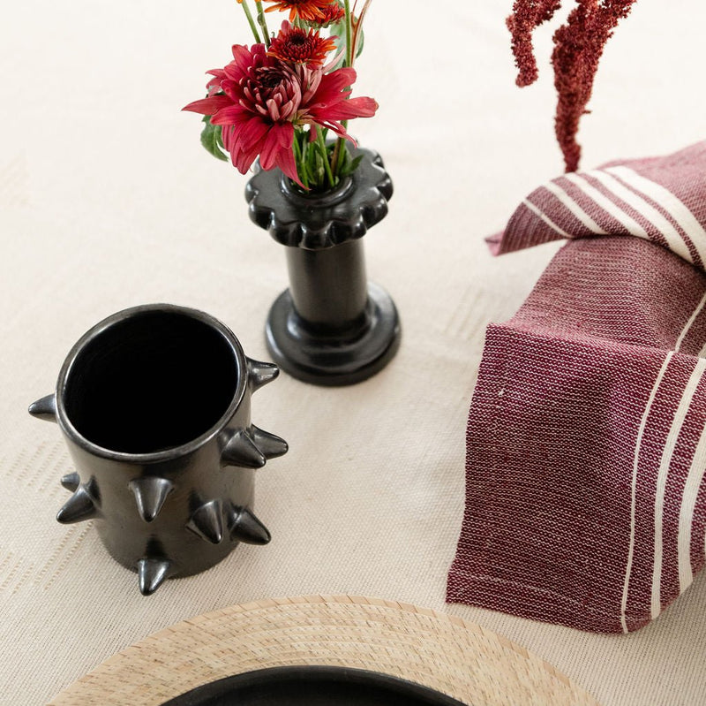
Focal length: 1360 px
Please report the distance between the lens and the cup rim at pixel (163, 451). Reply in plain English.
From the look of it, the cup rim at pixel (163, 451) is 57.8 centimeters from the camera.
What distance separates the red chrysanthemum flower at pixel (275, 106) from the vase pedestal base at pixel (337, 345)? Reply in plain English.
The red chrysanthemum flower at pixel (275, 106) and the vase pedestal base at pixel (337, 345) sit about 20.3 centimeters from each other.
Depth of the red chrysanthemum flower at pixel (275, 106) from the viewer? Reply in plain English.
Along the camera's viewing axis, the red chrysanthemum flower at pixel (275, 106) is 56.5 centimeters out.
